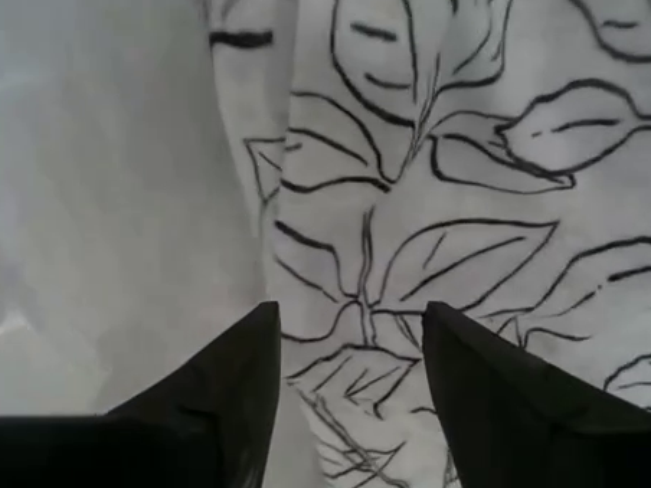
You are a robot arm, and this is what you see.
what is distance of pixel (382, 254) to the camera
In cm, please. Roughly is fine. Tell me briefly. 13 cm from the camera.
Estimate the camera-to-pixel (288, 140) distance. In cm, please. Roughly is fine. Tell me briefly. 11 cm, roughly.
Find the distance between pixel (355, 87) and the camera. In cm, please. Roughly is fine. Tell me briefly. It's about 10 cm away.
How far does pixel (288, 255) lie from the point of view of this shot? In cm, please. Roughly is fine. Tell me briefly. Roughly 12 cm.
